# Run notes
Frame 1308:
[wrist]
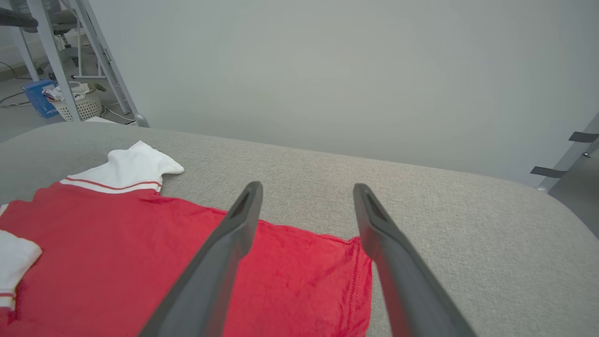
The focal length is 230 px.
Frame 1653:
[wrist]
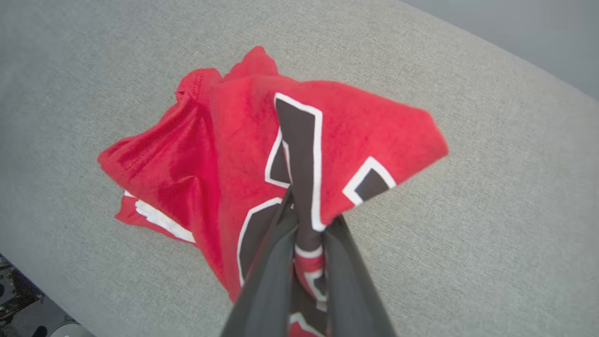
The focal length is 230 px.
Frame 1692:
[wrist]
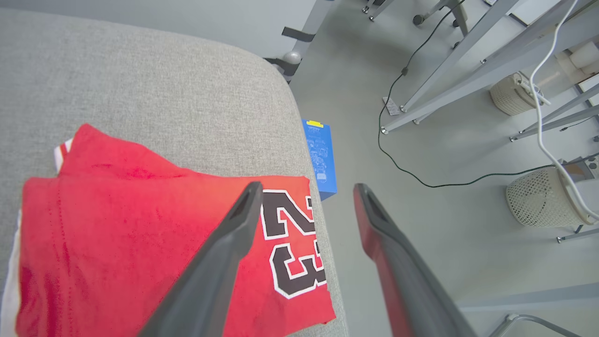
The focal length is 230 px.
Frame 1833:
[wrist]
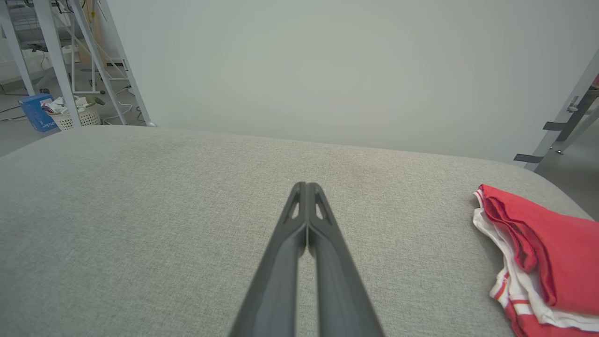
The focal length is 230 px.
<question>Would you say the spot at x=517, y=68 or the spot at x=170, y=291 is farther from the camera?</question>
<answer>Of the spot at x=517, y=68 and the spot at x=170, y=291, the one farther from the camera is the spot at x=517, y=68.</answer>
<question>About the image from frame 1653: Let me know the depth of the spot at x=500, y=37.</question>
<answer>The z-distance from the camera to the spot at x=500, y=37 is 415 mm.</answer>
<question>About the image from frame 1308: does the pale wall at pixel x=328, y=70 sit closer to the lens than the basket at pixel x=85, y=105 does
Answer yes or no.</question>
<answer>Yes.</answer>
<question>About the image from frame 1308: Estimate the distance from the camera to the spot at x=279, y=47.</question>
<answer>Seen from the camera, the spot at x=279, y=47 lies at a depth of 512 mm.</answer>
